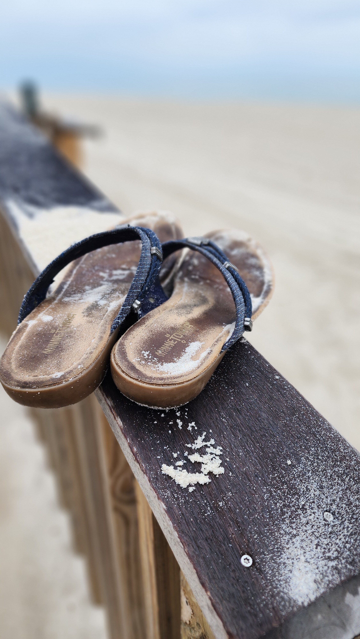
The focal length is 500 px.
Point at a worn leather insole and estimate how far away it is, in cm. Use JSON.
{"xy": [189, 326], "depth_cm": 43.6}
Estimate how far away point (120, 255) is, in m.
0.56
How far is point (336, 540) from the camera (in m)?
0.31
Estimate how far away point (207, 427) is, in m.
0.36
